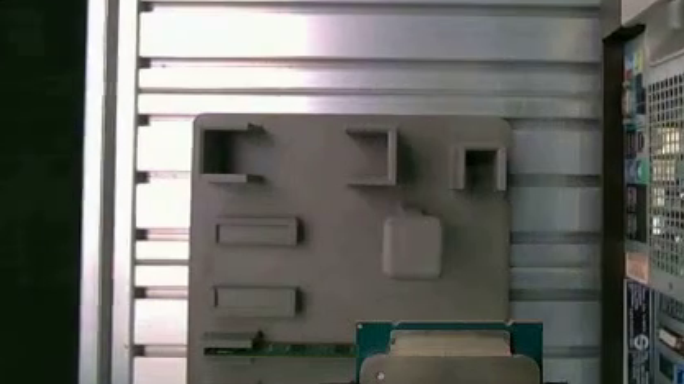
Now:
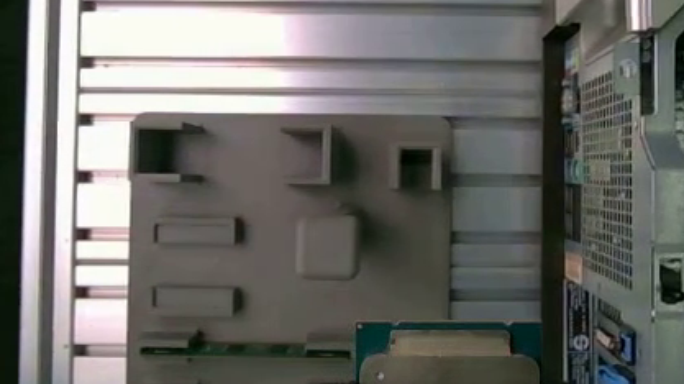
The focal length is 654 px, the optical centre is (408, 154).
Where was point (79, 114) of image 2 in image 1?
[138, 114]
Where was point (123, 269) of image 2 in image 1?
[183, 270]
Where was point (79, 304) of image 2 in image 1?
[138, 304]
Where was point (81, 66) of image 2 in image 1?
[139, 66]
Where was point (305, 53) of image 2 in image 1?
[364, 54]
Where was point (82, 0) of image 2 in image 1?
[141, 1]
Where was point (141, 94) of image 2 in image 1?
[200, 95]
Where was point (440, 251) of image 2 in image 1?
[501, 252]
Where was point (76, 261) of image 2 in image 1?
[135, 262]
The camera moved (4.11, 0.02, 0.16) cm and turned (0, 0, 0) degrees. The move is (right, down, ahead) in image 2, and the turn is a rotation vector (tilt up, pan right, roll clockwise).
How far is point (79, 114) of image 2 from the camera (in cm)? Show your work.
Match in image 1: (138, 114)
Lens distortion: small
With the camera's turn undone = (138, 114) rotated by (0, 0, 0) degrees = (138, 114)
Parallax in x = 138 − 79 = 59 px
Pixels from centre = 138 − 408 = -270 px
Depth = (focal length × move right − pixels from centre × move ahead) ÷ parallax = (654 × 4.11 − (-270) × 0.16) ÷ 59 = (2687.94 − (-43.2)) ÷ 59 = 2731.14 ÷ 59 = 46.3 cm
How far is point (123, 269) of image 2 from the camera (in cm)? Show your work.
Match in image 1: (183, 270)
Lens distortion: small
With the camera's turn undone = (183, 270) rotated by (0, 0, 0) degrees = (183, 270)
Parallax in x = 183 − 123 = 60 px
Pixels from centre = 183 − 408 = -225 px
Depth = (focal length × move right − pixels from centre × move ahead) ÷ parallax = (654 × 4.11 − (-225) × 0.16) ÷ 60 = (2687.94 − (-36)) ÷ 60 = 2723.94 ÷ 60 = 45.4 cm
